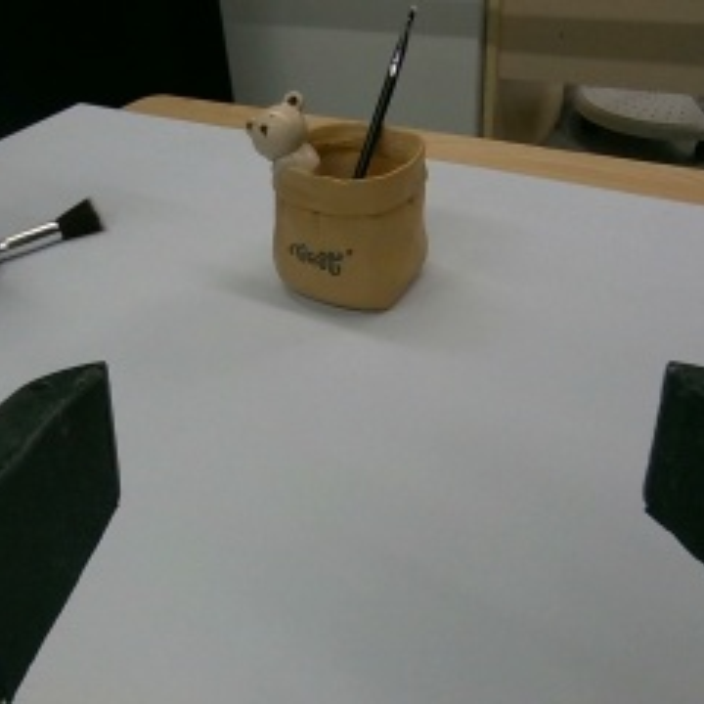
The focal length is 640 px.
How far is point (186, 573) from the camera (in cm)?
23.2
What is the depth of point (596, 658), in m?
0.19
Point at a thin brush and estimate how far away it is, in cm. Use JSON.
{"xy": [77, 224], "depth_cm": 43.8}
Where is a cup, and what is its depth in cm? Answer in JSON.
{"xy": [350, 221], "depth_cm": 30.4}
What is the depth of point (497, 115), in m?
1.51
